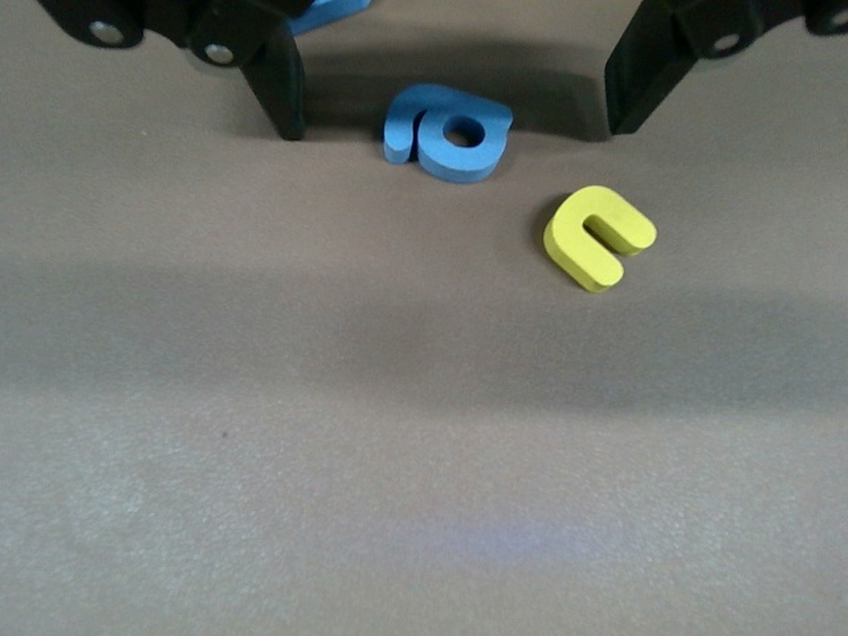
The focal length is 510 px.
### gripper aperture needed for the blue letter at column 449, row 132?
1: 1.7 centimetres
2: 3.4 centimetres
2: 3.4 centimetres

